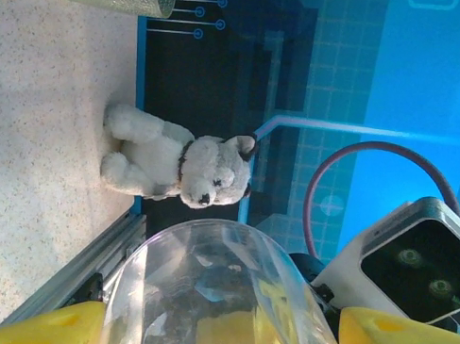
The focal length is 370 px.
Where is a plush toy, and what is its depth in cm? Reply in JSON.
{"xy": [161, 163], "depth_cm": 54.7}
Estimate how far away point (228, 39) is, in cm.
65.8
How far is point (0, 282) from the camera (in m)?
0.360
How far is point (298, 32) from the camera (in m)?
0.637
